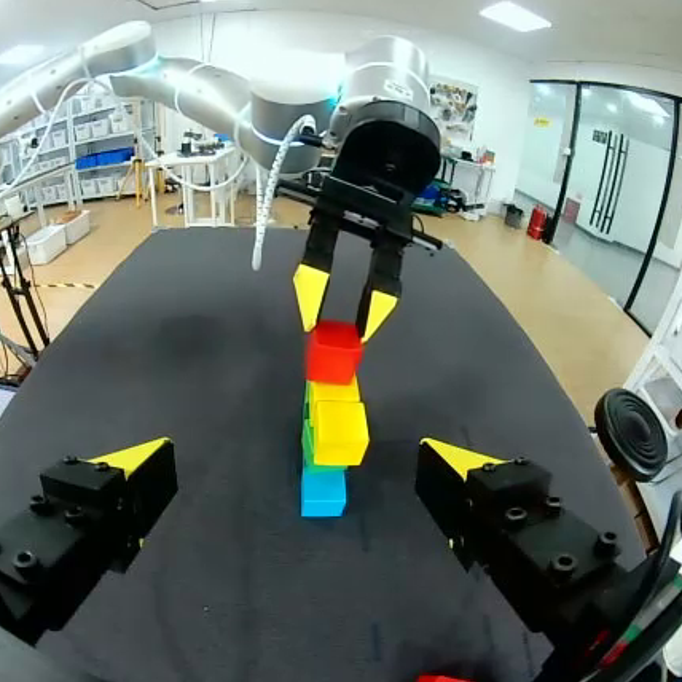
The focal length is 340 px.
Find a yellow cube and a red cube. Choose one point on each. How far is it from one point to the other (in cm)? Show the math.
Yellow cube: at (338, 421), depth ≈ 19.6 cm
Red cube: at (335, 344), depth ≈ 20.9 cm
Offset in the image plane ≈ 4.6 cm
Depth offset = 20.9 - 19.6 = 1.3 cm
Distance = √(offset in the image plane² + depth offset²) = √(4.6² + 1.3²) = 4.8 cm
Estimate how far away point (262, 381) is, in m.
0.343
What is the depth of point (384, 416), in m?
0.313
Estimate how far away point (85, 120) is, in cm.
308.3
